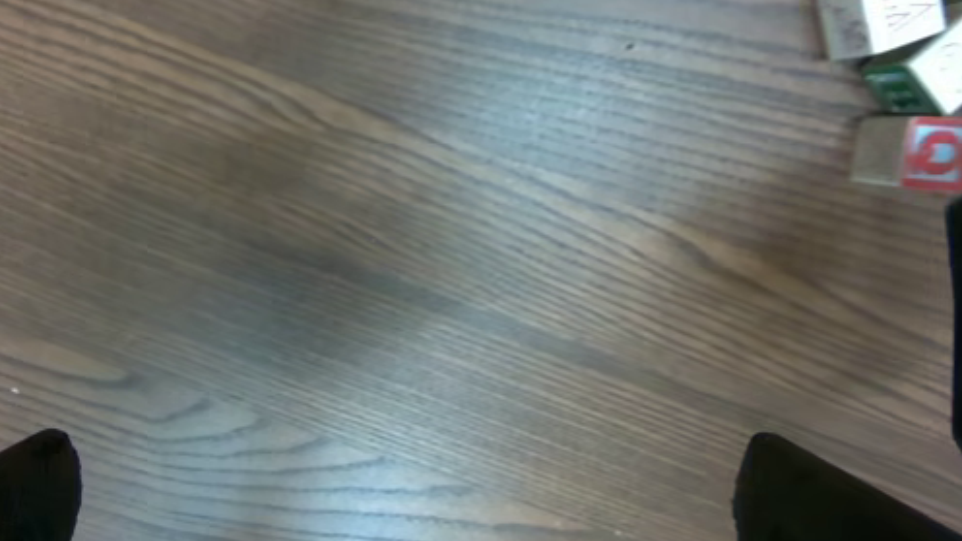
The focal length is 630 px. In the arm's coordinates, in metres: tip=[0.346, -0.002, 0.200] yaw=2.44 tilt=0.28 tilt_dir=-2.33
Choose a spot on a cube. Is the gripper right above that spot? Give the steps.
Cube: pixel (914, 154)
Where the gripper would land: (389, 240)
Gap right in the picture: about 0.224 m
Gap up in the picture: about 0.045 m
Picture right, in the arm's axes = (cos(yaw), sin(yaw)) = (cos(2.44), sin(2.44)) = (-0.764, 0.645)
Picture up, in the arm's axes = (-sin(yaw), cos(yaw)) = (-0.645, -0.764)
Move = gap right * picture right + gap up * picture up = 0.224 * (-0.764, 0.645) + 0.045 * (-0.645, -0.764) = (-0.200, 0.110) m
New position = tip + move = (0.346, -0.002) + (-0.200, 0.110) = (0.146, 0.108) m
Distance to move = sqrt((-0.200)^2 + 0.110^2) = 0.228 m
Lined up (within 0.02 m)? 0.228 >= 0.02, so no
